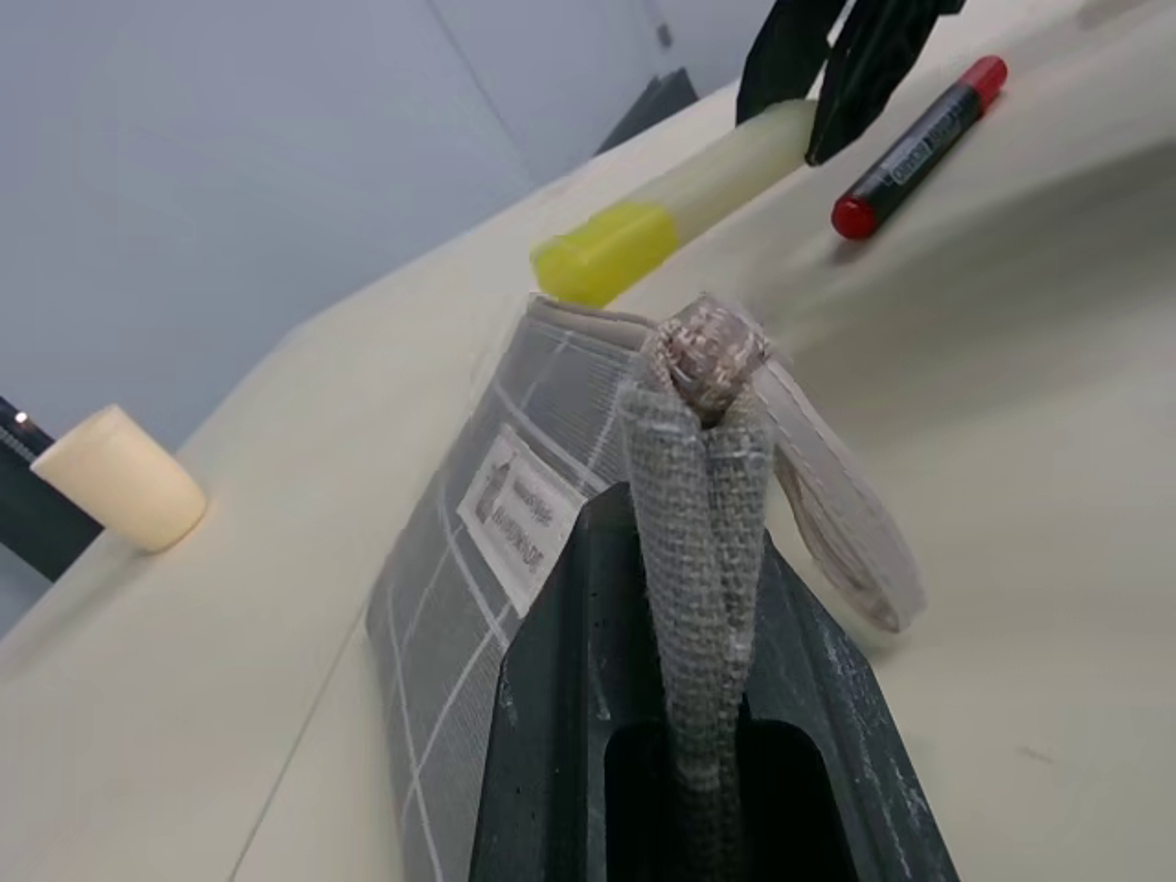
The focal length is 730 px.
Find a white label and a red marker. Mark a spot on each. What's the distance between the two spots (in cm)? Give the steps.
White label: at (522, 498), depth ≈ 16.1 cm
Red marker: at (917, 149), depth ≈ 28.5 cm
Gap across the image ≈ 19.4 cm
Depth gap = 28.5 - 16.1 = 12.4 cm
Distance = √(gap across the image² + depth gap²) = √(19.4² + 12.4²) = 23.0 cm
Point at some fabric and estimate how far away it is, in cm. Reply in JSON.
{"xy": [699, 495], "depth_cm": 6.0}
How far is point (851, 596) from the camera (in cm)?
13.5
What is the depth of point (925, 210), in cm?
27.4
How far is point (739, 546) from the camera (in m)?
0.061
